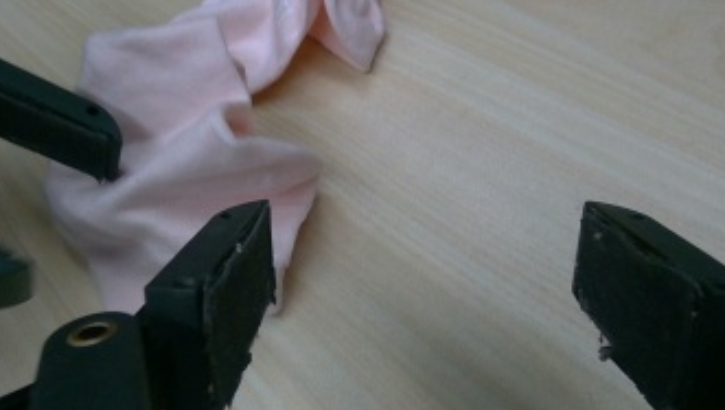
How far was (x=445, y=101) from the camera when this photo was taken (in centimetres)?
17.0

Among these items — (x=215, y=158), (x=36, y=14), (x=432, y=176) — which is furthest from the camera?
(x=36, y=14)

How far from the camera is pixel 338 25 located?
6.70 inches

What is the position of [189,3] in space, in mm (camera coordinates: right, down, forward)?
(-84, -99, 234)

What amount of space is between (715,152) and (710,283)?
98 millimetres

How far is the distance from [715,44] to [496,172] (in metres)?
0.09

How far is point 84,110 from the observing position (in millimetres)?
142

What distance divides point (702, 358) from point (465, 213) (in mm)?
89

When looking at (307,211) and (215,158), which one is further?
(307,211)

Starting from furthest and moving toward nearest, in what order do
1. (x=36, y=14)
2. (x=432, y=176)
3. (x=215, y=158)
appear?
(x=36, y=14)
(x=432, y=176)
(x=215, y=158)

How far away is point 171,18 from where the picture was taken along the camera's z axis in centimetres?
23.3

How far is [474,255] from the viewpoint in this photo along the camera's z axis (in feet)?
0.47

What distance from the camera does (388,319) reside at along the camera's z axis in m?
0.14

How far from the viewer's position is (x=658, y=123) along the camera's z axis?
146 millimetres

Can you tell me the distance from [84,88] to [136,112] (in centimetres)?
1.7

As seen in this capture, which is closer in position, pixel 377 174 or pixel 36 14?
pixel 377 174

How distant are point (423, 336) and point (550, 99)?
90mm

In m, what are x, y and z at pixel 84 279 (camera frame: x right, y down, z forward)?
(-0.100, 0.027, 0.175)

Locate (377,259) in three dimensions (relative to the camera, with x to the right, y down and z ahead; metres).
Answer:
(0.005, 0.017, 0.149)

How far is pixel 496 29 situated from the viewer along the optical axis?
179 millimetres

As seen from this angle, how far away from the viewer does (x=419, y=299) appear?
14.1 cm

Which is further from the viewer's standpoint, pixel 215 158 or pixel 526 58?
pixel 526 58
